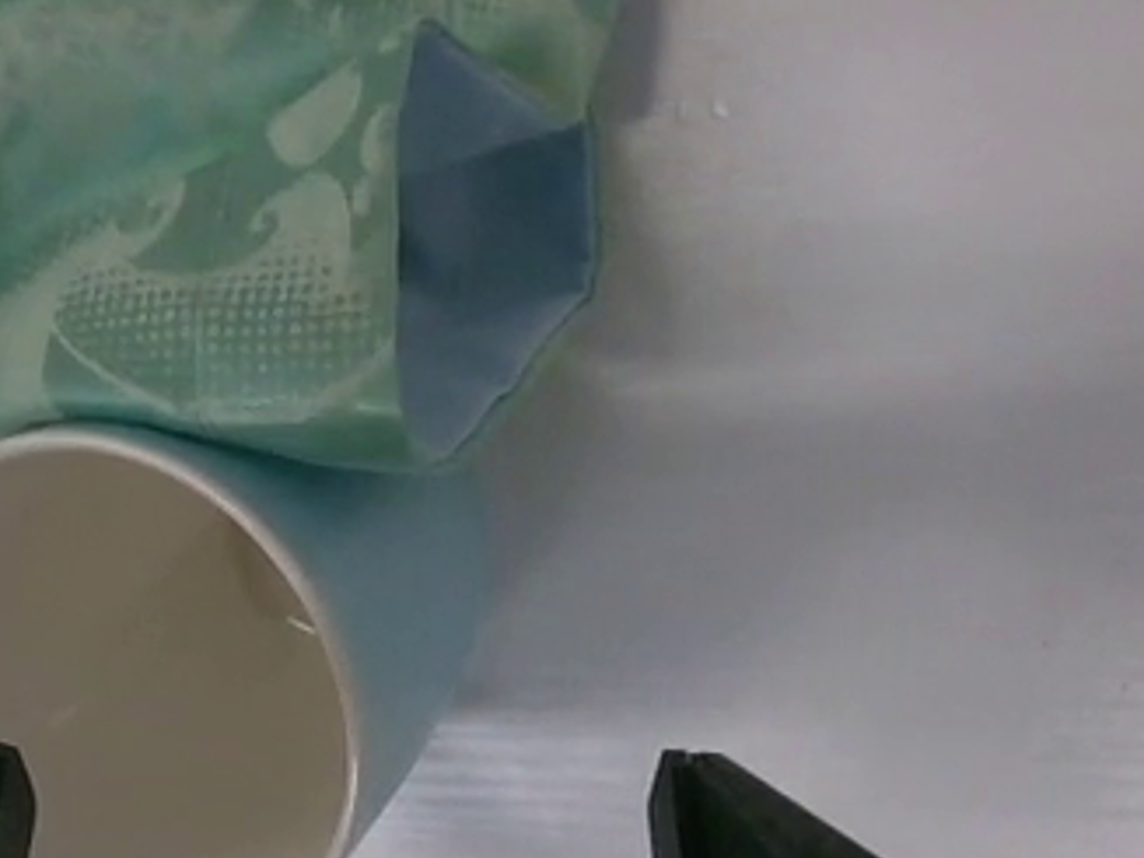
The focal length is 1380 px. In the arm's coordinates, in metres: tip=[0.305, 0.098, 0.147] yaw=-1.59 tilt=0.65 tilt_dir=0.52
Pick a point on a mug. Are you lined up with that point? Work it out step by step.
Mug: at (201, 702)
Spot straight below the gripper: (613, 501)
Error right in the picture: about -0.059 m
Error up in the picture: about -0.027 m
Picture right, in the arm's axes = (cos(yaw), sin(yaw)) = (cos(-1.59), sin(-1.59)) = (-0.019, -1.000)
Picture up, in the arm's axes = (-sin(yaw), cos(yaw)) = (1.000, -0.019)
Move = error right * picture right + error up * picture up = -0.059 * (-0.019, -1.000) + (-0.027) * (1.000, -0.019) = (-0.026, 0.060) m
New position = tip + move = (0.305, 0.098) + (-0.026, 0.060) = (0.279, 0.158) m
Distance to move = sqrt((-0.026)^2 + 0.060^2) = 0.065 m
Lined up (within 0.02 m)? 0.065 >= 0.02, so no
